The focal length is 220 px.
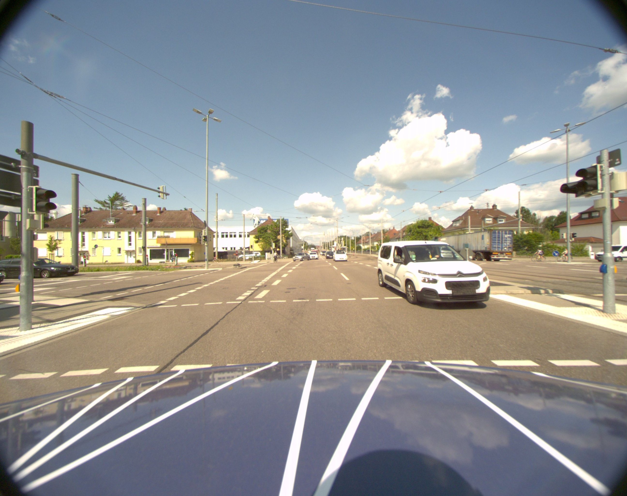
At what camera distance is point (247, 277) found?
14.6 m

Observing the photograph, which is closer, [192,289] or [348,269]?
[192,289]

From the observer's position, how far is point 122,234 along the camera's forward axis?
1560 inches

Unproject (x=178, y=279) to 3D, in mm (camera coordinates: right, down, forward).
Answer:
(-8958, 1895, 14497)

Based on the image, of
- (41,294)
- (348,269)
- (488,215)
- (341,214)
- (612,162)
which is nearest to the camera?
(612,162)

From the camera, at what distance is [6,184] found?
7478 millimetres

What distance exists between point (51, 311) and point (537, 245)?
56101 mm

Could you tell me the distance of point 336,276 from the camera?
43.3ft

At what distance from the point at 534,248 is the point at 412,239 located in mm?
26481

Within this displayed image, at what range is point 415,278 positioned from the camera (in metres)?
6.06

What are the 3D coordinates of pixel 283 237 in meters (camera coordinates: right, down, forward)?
(-7.19, -3.01, 50.32)

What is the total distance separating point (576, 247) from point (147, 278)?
5803 centimetres

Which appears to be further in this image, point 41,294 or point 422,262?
point 41,294

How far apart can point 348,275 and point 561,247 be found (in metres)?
45.3

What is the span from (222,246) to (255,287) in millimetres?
70715

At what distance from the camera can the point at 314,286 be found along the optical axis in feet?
33.4

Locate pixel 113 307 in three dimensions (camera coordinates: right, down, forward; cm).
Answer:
(-690, 196, 753)

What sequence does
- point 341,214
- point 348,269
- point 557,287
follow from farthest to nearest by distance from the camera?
point 341,214 > point 348,269 > point 557,287

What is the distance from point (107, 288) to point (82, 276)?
9124 millimetres

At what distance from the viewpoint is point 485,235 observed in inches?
1052

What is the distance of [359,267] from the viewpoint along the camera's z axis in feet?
61.5

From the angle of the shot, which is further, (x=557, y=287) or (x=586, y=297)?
(x=557, y=287)

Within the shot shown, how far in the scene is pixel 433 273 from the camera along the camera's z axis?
5.98 meters
